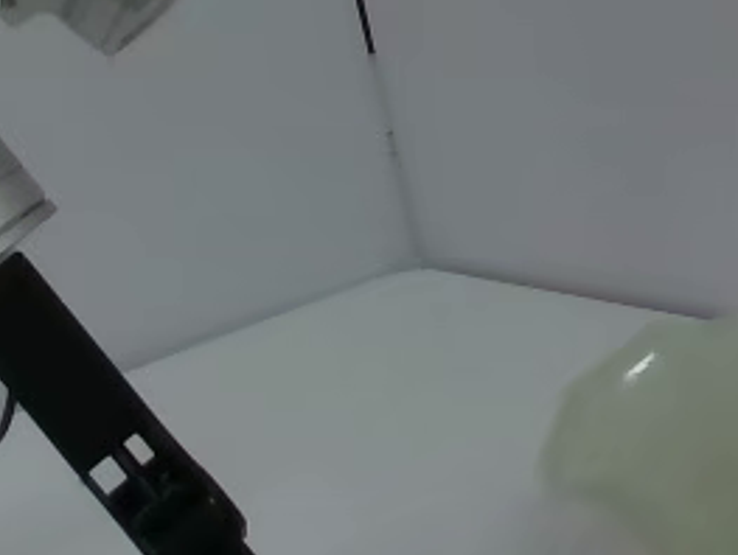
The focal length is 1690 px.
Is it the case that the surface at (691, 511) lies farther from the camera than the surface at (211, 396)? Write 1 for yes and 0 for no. 0
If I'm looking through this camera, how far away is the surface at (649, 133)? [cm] 79.2
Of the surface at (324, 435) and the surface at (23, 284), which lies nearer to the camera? surface at (23, 284)
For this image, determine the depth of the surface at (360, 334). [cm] 89.0
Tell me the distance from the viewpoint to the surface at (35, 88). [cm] 86.2
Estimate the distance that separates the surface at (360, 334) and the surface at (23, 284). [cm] 49.4
